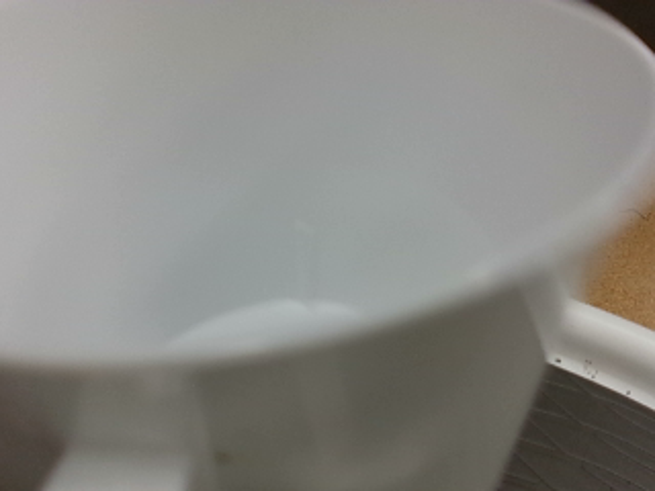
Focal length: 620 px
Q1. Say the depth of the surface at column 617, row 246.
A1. Approximately 55cm

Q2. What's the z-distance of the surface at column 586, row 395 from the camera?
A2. Approximately 15cm

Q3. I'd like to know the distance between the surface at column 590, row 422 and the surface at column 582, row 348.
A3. Approximately 2cm

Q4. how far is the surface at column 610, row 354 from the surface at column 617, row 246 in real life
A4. Approximately 44cm

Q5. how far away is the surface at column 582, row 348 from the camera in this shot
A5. Approximately 15cm

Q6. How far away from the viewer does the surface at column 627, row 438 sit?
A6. Approximately 14cm

